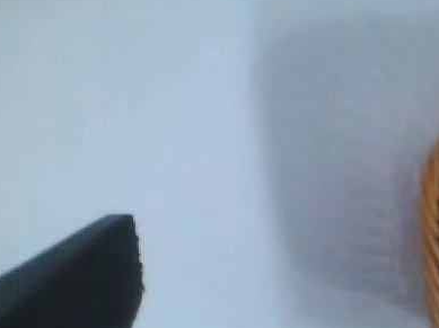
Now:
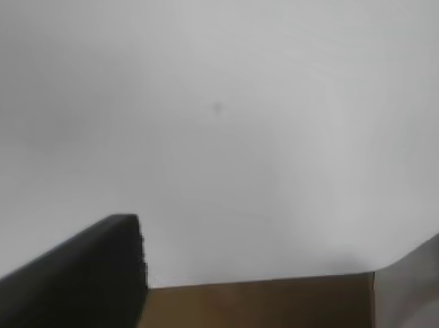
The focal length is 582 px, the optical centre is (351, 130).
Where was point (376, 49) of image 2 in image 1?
out of view
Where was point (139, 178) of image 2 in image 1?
out of view
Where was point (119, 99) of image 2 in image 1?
out of view
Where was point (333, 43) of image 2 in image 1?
out of view
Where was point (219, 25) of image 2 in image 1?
out of view
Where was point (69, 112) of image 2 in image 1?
out of view
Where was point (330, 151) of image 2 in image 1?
out of view
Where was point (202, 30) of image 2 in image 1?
out of view
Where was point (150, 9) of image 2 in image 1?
out of view
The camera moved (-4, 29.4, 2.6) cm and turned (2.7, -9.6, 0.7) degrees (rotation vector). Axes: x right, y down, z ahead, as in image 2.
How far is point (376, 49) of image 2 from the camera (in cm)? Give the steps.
Match in image 1: out of view, so can't triangulate
Depth by eye ≈ 29.7 cm
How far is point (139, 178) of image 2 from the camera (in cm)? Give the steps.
Match in image 1: out of view, so can't triangulate
Depth by eye ≈ 30.1 cm
